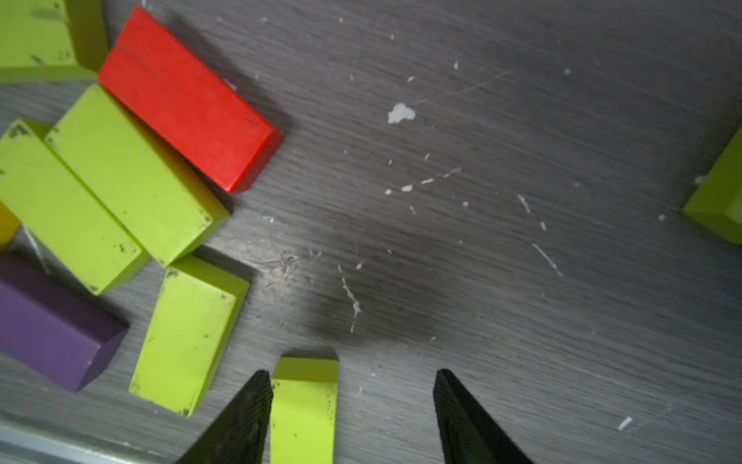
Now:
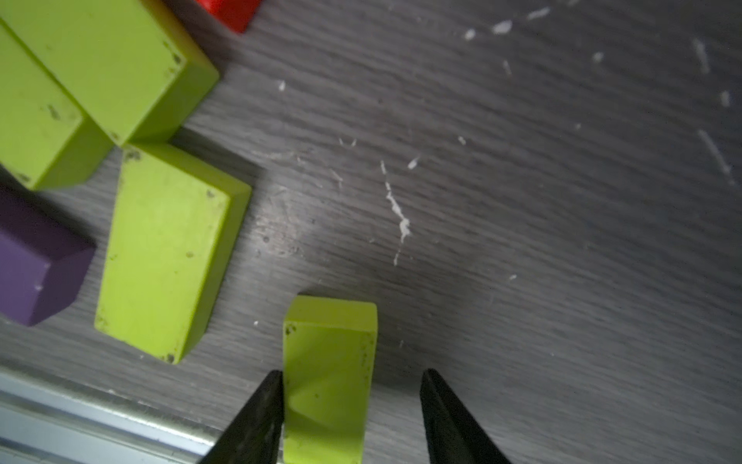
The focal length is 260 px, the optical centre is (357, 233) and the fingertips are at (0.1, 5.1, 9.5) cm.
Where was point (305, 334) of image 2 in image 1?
[287, 388]
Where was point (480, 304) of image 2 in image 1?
[414, 358]
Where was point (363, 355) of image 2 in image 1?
[328, 401]
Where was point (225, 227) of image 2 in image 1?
[232, 316]
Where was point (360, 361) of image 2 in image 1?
[326, 406]
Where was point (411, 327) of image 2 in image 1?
[366, 377]
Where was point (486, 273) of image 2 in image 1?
[415, 336]
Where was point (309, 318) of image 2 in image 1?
[289, 373]
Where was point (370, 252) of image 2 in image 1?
[334, 324]
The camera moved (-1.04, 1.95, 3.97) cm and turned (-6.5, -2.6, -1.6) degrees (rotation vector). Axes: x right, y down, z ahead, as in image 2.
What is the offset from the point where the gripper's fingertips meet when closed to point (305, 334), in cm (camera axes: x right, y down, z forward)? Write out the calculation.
In image 1: (287, 388)
Lens distortion: small, but non-square pixels can throw off triangulation
Depth ≈ 7.8 cm
Right of the camera ≈ -1.6 cm
Down from the camera ≈ 2.8 cm
From the fingertips = (right, down, depth) − fingertips = (-1.6, 2.8, 7.8) − (0.1, 5.1, 9.5) = (-1.7, -2.3, -1.7) cm
If I closed now, would that point be between the fingertips? no
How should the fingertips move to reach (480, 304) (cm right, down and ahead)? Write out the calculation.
In image 1: (414, 358)
Lens distortion: small
Without the rotation = (414, 358) rotated by (6.5, 2.6, 1.6) degrees = (421, 326)
Parallax in x = 421 − 480 = -59 px
Pixels from centre = 421 − 357 = 64 px
Depth = (focal length × move right − pixels from centre × move ahead) / parallax = (260 × (-1.04) − 64 × 3.97) / (-59) = (-270.4 − 254.08) / (-59) = -524.48 / (-59) = 8.9 cm
Right of the camera = (x − centre x) × depth / focal length = (480 − 357) × 8.9 / 260 = 4.2 cm
Down from the camera = (y − centre y) × depth / focal length = (304 − 233) × 8.9 / 260 = 2.4 cm
From the fingertips = (right, down, depth) − fingertips = (4.2, 2.4, 8.9) − (0.1, 5.1, 9.5) = (4.1, -2.7, -0.6) cm
If I closed now, would that point be between the fingertips? no
